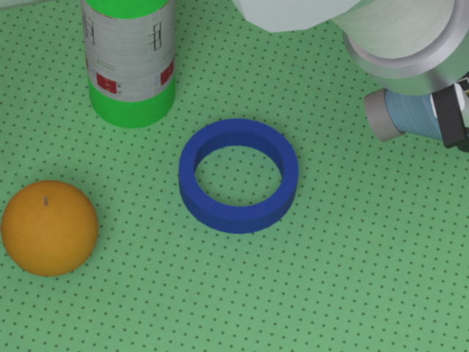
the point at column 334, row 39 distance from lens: 1235 mm.
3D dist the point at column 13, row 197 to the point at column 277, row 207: 214 mm.
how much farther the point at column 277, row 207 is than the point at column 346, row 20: 466 mm.
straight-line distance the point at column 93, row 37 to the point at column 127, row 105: 82 mm.
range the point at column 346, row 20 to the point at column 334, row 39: 597 mm.
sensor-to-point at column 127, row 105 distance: 1145 mm.
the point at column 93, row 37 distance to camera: 1085 mm.
